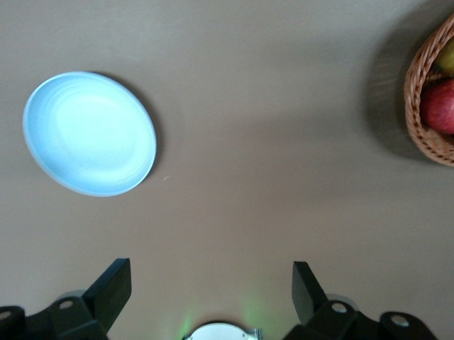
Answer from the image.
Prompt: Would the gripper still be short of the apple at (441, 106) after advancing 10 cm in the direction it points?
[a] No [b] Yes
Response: b

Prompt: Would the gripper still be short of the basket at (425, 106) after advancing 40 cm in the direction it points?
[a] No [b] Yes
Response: a

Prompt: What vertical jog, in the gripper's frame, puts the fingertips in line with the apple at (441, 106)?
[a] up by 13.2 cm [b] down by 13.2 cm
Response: a

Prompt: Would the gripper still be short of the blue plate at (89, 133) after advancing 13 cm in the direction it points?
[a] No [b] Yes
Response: b

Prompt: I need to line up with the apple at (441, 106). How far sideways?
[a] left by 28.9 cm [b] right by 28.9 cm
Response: b

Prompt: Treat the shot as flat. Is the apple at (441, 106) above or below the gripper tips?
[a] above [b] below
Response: a

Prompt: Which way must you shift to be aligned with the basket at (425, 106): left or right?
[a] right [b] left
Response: a

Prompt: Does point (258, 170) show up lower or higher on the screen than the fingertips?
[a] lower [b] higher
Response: b

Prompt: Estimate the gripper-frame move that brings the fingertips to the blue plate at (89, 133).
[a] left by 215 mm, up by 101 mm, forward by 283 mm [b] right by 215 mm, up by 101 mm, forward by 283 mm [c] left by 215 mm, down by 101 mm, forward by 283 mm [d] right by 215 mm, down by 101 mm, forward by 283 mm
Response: a

